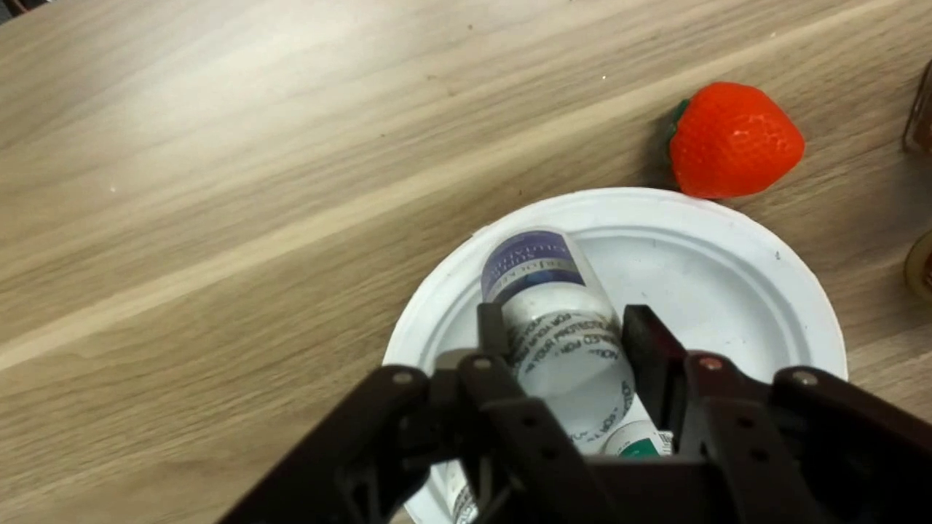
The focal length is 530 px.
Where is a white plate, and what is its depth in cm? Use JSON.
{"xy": [700, 312], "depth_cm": 25.6}
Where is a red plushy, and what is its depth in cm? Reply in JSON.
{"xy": [735, 142], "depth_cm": 19.5}
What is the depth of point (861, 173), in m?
0.242
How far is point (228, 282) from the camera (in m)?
0.249
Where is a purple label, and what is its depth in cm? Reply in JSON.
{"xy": [535, 269], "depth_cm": 18.3}
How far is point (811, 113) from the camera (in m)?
0.234
